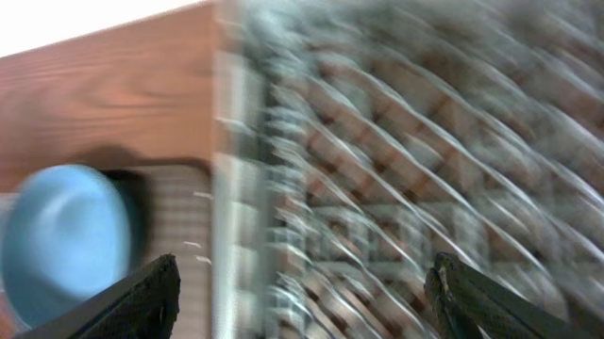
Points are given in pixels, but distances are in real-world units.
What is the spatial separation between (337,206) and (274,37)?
0.222m

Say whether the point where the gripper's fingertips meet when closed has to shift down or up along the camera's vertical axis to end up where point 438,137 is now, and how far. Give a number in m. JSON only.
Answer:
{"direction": "up", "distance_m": 0.066}

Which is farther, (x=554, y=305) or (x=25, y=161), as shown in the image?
(x=25, y=161)

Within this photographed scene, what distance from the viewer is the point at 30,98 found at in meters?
0.501

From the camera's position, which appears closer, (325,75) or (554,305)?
(554,305)

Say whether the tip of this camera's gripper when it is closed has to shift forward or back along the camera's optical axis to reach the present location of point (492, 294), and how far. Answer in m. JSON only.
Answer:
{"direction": "back", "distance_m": 0.026}

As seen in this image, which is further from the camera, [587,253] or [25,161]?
[25,161]

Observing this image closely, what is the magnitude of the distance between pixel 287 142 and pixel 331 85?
82mm

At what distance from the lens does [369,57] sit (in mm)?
334

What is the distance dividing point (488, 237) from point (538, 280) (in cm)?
5.1

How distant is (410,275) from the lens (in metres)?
0.294

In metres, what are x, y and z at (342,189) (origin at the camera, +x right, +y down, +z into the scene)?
(0.046, 0.023, 0.328)

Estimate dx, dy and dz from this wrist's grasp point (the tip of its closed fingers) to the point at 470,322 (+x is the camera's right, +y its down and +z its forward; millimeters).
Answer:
(45, 6, -16)

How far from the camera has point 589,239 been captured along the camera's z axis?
0.261m

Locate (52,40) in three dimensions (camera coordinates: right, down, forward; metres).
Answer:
(-0.403, -0.208, 0.495)

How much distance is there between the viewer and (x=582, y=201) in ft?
0.875

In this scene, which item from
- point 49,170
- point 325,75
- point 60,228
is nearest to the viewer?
point 325,75

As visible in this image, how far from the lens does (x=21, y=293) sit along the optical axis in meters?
0.382

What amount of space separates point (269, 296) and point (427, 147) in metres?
0.218

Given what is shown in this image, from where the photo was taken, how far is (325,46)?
1.159 feet

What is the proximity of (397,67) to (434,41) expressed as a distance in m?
0.044

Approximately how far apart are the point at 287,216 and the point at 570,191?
265 mm

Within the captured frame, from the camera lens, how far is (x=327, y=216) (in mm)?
327

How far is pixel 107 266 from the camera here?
0.405m

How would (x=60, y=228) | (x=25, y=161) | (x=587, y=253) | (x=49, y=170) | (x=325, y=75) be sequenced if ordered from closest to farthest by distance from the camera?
(x=587, y=253) → (x=325, y=75) → (x=49, y=170) → (x=60, y=228) → (x=25, y=161)

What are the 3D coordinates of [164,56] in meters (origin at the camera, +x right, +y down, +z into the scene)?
(-0.193, -0.161, 0.438)

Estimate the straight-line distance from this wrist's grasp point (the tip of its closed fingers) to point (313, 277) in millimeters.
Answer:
239
